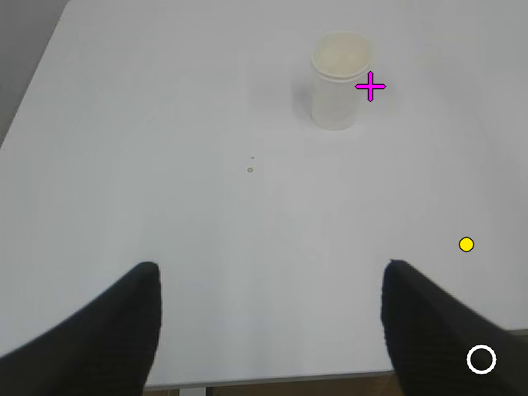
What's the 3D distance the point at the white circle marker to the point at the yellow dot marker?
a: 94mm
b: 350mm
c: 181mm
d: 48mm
b
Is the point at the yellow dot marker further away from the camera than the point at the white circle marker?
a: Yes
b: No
a
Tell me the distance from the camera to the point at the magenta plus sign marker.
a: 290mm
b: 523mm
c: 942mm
b
